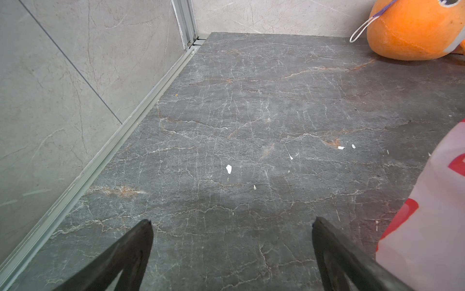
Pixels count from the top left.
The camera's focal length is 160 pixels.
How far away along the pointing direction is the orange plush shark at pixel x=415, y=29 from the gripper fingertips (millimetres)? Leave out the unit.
194
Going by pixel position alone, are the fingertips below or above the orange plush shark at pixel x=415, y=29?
below
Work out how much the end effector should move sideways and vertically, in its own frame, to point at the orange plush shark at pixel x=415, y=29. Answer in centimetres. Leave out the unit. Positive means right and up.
[+24.7, +11.3]
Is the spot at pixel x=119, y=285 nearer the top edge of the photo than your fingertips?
no
